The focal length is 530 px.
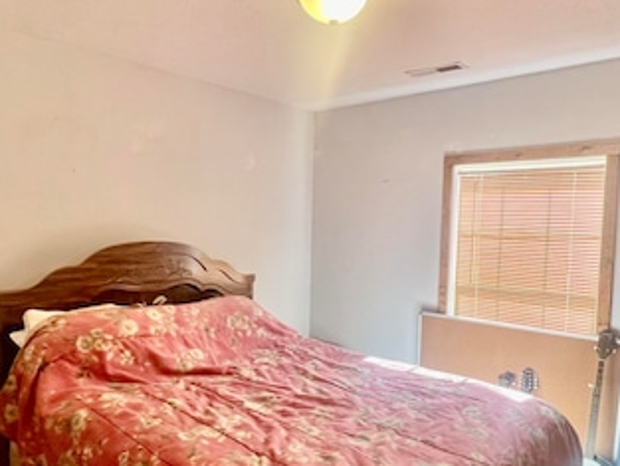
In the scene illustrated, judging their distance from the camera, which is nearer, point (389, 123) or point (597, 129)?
point (597, 129)

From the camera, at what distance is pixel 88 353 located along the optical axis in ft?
7.22

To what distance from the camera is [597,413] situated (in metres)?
2.65

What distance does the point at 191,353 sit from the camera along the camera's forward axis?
246 centimetres

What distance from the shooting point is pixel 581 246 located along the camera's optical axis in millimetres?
2913

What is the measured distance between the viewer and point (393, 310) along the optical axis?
145 inches

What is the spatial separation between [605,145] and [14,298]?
3.07 metres

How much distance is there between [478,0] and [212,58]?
1.47 m

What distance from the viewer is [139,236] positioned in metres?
3.13

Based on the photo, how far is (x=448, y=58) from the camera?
2871mm

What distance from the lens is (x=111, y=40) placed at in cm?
274

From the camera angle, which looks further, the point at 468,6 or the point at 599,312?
the point at 599,312

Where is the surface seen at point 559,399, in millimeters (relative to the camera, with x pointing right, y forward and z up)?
(1380, 2838, -927)

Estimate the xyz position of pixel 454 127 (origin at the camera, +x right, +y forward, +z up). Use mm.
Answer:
(928, 3415, 659)

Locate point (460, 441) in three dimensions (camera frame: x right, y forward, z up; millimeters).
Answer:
(514, 1745, -714)

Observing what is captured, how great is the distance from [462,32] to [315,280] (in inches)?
88.5

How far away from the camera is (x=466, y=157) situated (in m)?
3.34

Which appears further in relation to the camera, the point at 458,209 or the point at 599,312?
the point at 458,209

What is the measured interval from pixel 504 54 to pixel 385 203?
1294 millimetres

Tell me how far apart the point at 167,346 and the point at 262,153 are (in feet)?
5.96

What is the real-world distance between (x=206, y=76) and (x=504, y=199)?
1.99 meters

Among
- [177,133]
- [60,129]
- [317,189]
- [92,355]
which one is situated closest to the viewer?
[92,355]

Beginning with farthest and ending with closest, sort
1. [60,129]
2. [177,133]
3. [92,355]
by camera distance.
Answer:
[177,133] → [60,129] → [92,355]
